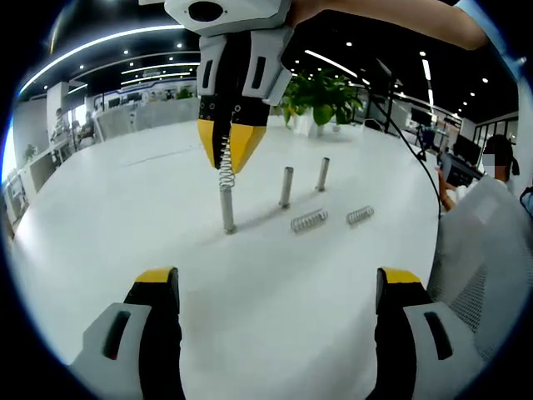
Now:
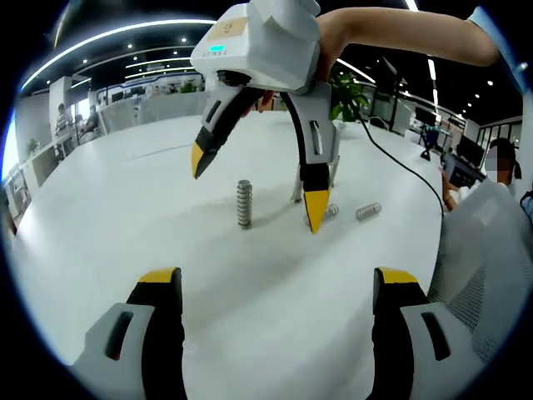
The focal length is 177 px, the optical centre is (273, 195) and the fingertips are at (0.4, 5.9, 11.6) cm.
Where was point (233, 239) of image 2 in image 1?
[221, 245]
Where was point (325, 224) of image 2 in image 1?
[314, 229]
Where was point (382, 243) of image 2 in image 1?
[376, 246]
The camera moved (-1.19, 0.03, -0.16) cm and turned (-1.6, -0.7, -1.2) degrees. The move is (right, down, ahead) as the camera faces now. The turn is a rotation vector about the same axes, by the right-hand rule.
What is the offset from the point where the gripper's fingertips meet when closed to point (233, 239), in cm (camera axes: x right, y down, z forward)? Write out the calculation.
Same point in image 1: (221, 245)
Lens distortion: too large to triangulate
Depth ≈ 18.9 cm
Right of the camera ≈ -4.4 cm
Down from the camera ≈ 5.0 cm
From the fingertips = (right, down, depth) − fingertips = (-4.4, 5.0, 18.9) − (0.4, 5.9, 11.6) = (-4.8, -0.9, 7.3) cm
Between the fingers? no
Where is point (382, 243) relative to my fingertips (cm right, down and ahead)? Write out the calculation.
Same point in image 1: (376, 246)
Lens distortion: too large to triangulate
Depth ≈ 19.6 cm
Right of the camera ≈ 14.5 cm
Down from the camera ≈ 6.5 cm
From the fingertips = (right, down, depth) − fingertips = (14.5, 6.5, 19.6) − (0.4, 5.9, 11.6) = (14.1, 0.6, 8.0) cm
Between the fingers? no
